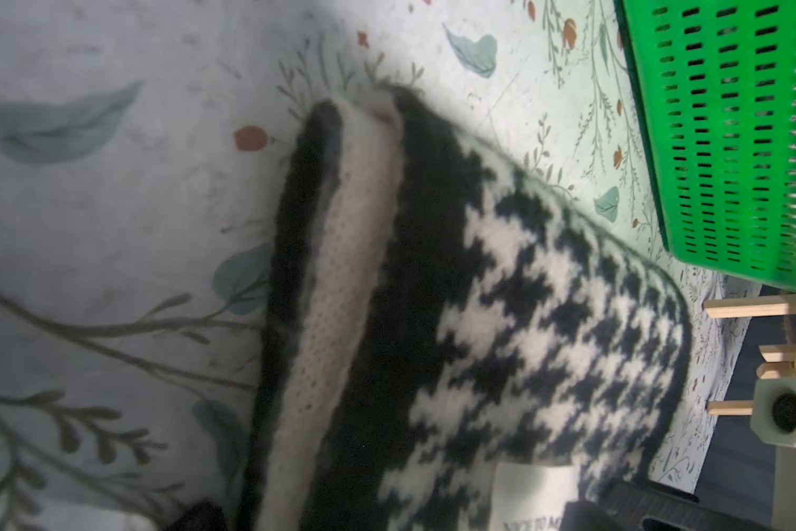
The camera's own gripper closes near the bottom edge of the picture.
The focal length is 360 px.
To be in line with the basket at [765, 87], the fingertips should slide 16.5 cm right.
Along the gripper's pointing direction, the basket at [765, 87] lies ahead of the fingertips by 11.9 cm.
